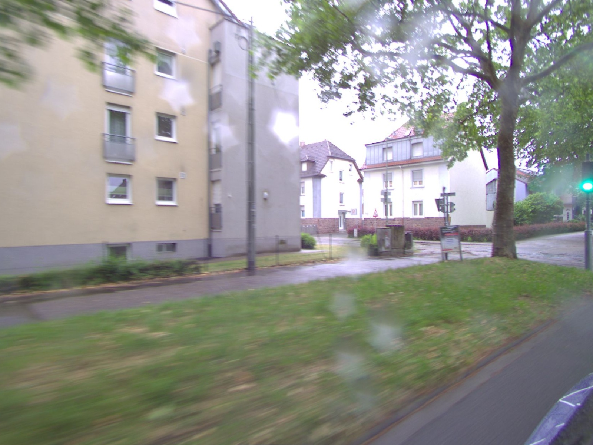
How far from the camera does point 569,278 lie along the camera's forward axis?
8.74 metres

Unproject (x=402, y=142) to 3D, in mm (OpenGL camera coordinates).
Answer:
(10991, 8036, -38859)

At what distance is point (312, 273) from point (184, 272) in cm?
397

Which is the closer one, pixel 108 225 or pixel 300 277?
pixel 300 277

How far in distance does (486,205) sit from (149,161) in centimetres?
3830

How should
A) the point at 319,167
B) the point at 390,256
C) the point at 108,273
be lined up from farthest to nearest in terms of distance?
the point at 319,167
the point at 390,256
the point at 108,273

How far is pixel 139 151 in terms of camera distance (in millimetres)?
15029

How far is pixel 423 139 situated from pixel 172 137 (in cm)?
2919

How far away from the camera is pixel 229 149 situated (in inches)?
657

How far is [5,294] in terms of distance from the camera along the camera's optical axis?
7.88 meters

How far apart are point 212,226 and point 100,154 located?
5.74 meters

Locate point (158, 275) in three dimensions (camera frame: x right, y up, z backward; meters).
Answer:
(-4.03, -1.49, -10.50)

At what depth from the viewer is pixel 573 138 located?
27.8 meters

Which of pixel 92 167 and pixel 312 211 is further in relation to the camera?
pixel 312 211

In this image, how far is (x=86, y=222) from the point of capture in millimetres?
13626

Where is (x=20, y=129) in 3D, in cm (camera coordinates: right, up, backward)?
(-956, 309, -1218)

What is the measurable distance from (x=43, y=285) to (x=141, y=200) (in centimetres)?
695

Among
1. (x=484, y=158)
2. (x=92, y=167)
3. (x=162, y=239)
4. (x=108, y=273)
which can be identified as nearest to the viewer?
(x=108, y=273)

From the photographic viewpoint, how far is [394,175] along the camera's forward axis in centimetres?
3937

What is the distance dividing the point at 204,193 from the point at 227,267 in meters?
5.11

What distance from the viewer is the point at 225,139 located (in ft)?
54.3

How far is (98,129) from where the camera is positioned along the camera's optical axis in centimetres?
1393
